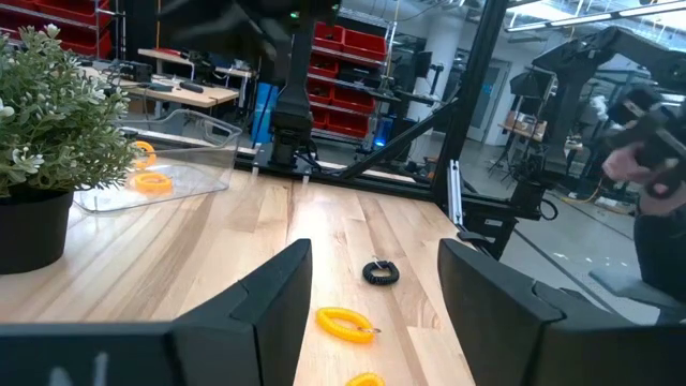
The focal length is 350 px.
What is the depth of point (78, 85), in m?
0.309
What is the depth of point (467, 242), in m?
0.640
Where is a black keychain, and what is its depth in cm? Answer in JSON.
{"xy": [379, 272], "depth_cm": 46.8}
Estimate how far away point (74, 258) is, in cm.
36.4
